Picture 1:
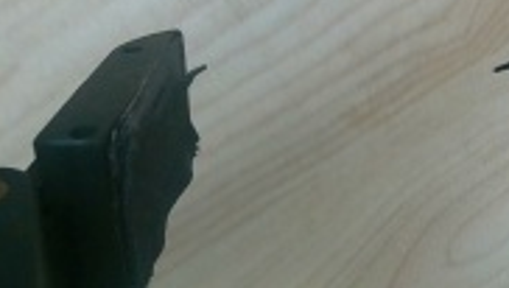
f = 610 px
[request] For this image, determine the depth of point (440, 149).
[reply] approximately 18.9 cm
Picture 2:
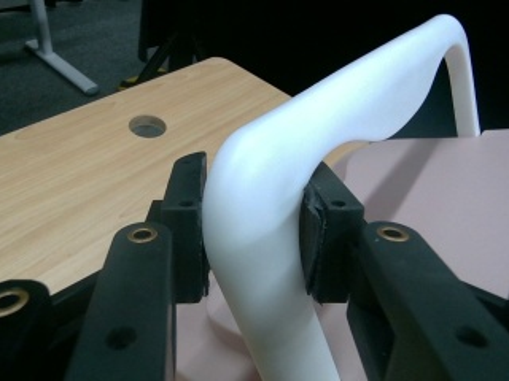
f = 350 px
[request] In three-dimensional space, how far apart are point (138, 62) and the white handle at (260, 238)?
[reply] approximately 189.1 cm
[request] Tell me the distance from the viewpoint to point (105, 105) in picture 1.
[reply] approximately 8.6 cm
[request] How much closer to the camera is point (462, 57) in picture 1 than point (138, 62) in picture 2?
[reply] 155.4 cm
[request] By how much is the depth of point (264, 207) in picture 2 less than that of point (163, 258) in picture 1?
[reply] 11.0 cm
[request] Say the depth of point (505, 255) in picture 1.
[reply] approximately 18.3 cm
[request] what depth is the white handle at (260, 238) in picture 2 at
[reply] approximately 8.7 cm
